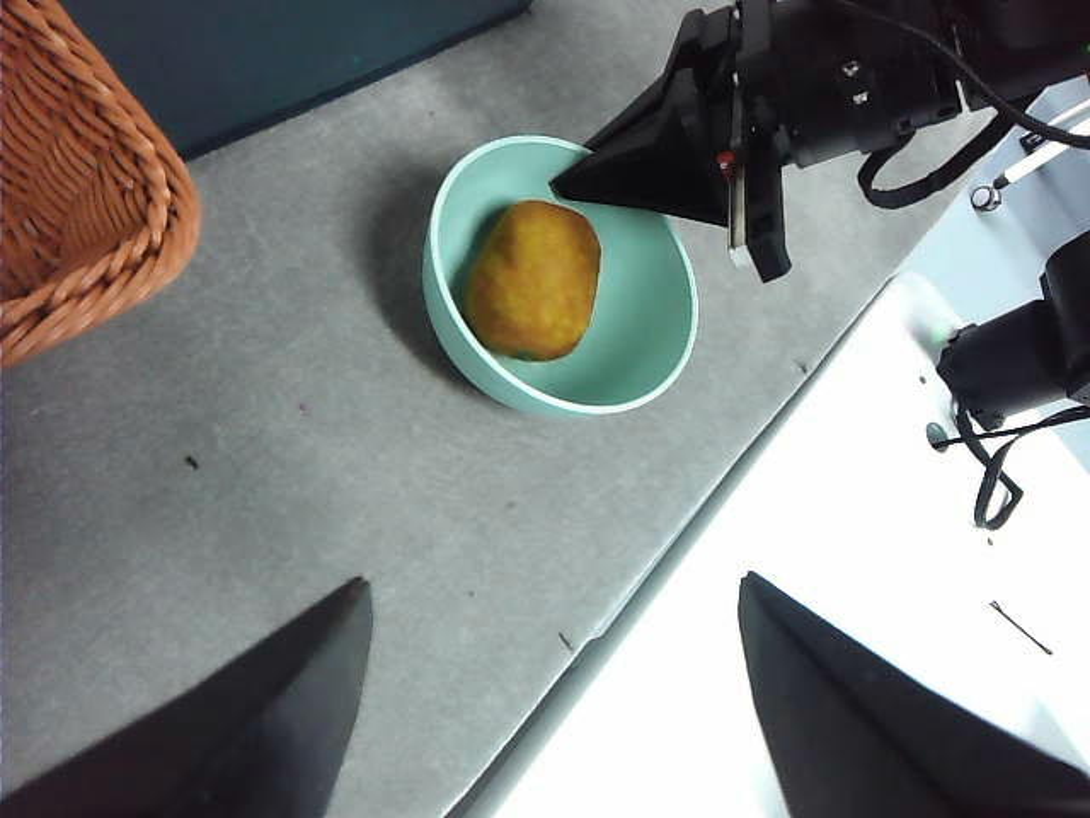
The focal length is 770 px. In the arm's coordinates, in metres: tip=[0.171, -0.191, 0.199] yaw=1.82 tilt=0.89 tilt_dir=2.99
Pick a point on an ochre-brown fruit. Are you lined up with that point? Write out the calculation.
Ochre-brown fruit: pixel (532, 278)
Going straight down, the gripper lands at: (339, 693)
Error right in the picture ≈ 0.050 m
Error up in the picture ≈ 0.155 m
Picture right, in the arm's axes = (cos(yaw), sin(yaw)) = (cos(1.82), sin(1.82)) = (-0.247, 0.969)
Picture up, in the arm's axes = (-sin(yaw), cos(yaw)) = (-0.969, -0.247)
Move = error right × picture right + error up × picture up = 0.050 × (-0.247, 0.969) + 0.155 × (-0.969, -0.247) = (-0.163, 0.010) m
Goal = tip + move = (0.171, -0.191) + (-0.163, 0.010) = (0.008, -0.181) m
Distance to move = √((-0.163)² + 0.010²) = 0.163 m
Lined up (within 0.02 m)? 0.163 ≥ 0.02, so no
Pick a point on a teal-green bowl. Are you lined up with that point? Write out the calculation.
Teal-green bowl: pixel (656, 350)
Going straight down, the gripper lands at: (339, 693)
Error right in the picture ≈ 0.110 m
Error up in the picture ≈ 0.138 m
Picture right, in the arm's axes = (cos(yaw), sin(yaw)) = (cos(1.82), sin(1.82)) = (-0.247, 0.969)
Picture up, in the arm's axes = (-sin(yaw), cos(yaw)) = (-0.969, -0.247)
Move = error right × picture right + error up × picture up = 0.110 × (-0.247, 0.969) + 0.138 × (-0.969, -0.247) = (-0.161, 0.073) m
Goal = tip + move = (0.171, -0.191) + (-0.161, 0.073) = (0.010, -0.118) m
Distance to move = √((-0.161)² + 0.073²) = 0.177 m
Lined up (within 0.02 m)? 0.177 ≥ 0.02, so no
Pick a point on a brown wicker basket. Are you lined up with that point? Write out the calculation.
Brown wicker basket: pixel (68, 190)
Going straight down, the gripper lands at: (339, 693)
Error right in the picture ≈ -0.111 m
Error up in the picture ≈ 0.146 m
Picture right, in the arm's axes = (cos(yaw), sin(yaw)) = (cos(1.82), sin(1.82)) = (-0.247, 0.969)
Picture up, in the arm's axes = (-sin(yaw), cos(yaw)) = (-0.969, -0.247)
Move = error right × picture right + error up × picture up = -0.111 × (-0.247, 0.969) + 0.146 × (-0.969, -0.247) = (-0.114, -0.144) m
Goal = tip + move = (0.171, -0.191) + (-0.114, -0.144) = (0.057, -0.335) m
Distance to move = √((-0.114)² + (-0.144)²) = 0.184 m
Lined up (within 0.02 m)? 0.184 ≥ 0.02, so no
